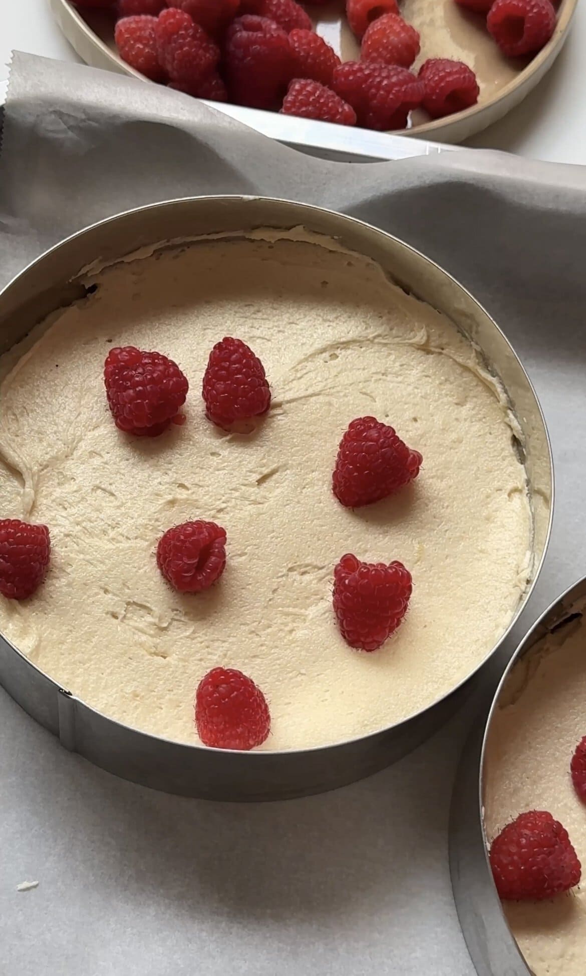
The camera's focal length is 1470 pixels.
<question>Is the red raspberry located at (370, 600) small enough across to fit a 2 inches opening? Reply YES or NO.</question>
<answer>YES</answer>
